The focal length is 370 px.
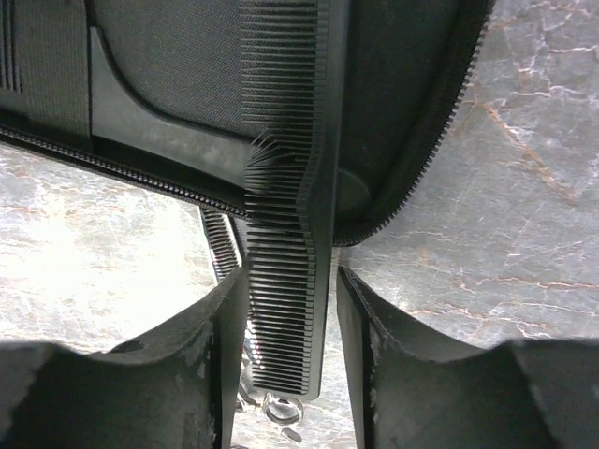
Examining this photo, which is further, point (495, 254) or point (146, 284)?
point (146, 284)

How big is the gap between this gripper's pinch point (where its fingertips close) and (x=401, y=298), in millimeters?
48

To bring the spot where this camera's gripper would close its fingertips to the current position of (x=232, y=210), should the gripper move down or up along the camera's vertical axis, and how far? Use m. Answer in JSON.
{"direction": "up", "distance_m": 0.026}

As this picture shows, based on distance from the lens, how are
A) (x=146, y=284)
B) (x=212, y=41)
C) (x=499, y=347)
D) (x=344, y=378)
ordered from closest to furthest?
(x=499, y=347)
(x=212, y=41)
(x=146, y=284)
(x=344, y=378)

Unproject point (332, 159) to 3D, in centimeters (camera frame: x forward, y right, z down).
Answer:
(10.4, 1.0, -1.9)

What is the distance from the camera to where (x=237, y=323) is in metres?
0.11

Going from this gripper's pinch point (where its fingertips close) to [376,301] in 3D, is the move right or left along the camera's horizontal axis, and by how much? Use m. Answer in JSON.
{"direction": "right", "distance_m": 0.025}

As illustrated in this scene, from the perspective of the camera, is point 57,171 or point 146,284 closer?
point 57,171

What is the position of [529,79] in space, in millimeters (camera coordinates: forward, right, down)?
(104, 66, -42)

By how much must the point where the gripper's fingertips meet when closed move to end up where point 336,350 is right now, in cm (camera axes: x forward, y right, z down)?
(3.2, 2.1, 4.1)

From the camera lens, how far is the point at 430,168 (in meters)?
0.12

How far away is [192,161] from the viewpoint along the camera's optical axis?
0.12 meters

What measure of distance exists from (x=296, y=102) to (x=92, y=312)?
0.509ft

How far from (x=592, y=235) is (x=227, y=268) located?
139mm

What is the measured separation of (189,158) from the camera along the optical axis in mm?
117

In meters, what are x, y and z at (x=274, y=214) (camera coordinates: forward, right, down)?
(0.118, -0.007, -0.003)

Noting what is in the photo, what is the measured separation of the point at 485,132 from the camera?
0.11m

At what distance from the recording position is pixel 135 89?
10.8cm

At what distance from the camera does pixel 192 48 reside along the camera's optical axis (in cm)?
10.0

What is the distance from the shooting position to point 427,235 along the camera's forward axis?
137mm

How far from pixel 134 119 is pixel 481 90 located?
105 millimetres

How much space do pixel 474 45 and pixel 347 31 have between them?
0.03 m

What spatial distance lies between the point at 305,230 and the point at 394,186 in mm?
31

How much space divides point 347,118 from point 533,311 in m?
0.12

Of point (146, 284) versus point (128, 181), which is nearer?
point (128, 181)

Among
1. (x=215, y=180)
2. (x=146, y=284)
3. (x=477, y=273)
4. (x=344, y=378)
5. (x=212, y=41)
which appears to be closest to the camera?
(x=212, y=41)

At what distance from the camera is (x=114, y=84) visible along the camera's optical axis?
0.350 feet
